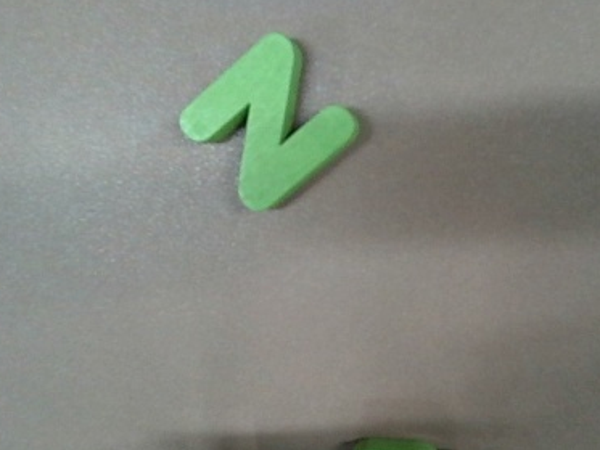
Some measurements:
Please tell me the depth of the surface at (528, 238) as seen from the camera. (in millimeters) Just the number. 142
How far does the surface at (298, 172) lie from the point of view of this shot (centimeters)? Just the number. 14
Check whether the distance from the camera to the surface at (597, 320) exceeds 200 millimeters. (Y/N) N
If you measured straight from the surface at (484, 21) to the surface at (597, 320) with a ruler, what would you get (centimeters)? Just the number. 7
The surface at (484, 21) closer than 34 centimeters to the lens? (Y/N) Y
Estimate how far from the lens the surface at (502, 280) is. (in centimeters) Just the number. 14
